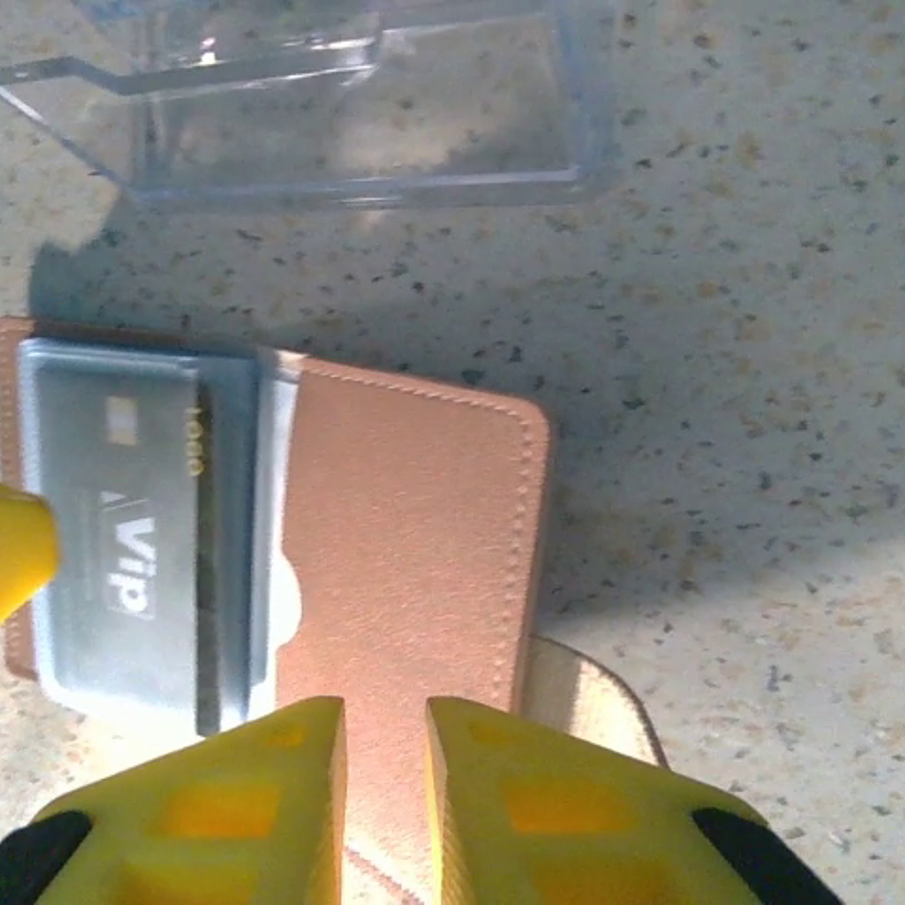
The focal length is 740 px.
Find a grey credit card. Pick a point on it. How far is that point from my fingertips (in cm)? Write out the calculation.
Where the fingertips would meet: at (385, 734), depth ≈ 9.3 cm
Grey credit card: at (134, 626), depth ≈ 18.1 cm
Ahead = object depth − fingertip depth = 18.1 − 9.3 = 8.8 cm
Right of the fingertips ≈ -6.0 cm
Down from the fingertips ≈ 0.6 cm
Distance = √(ahead² + right² + down²) = √(8.8² + (-6.0)² + 0.6²) = 10.7 cm
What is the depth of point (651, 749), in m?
0.148
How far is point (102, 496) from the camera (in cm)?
17.7
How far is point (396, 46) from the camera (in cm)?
14.3
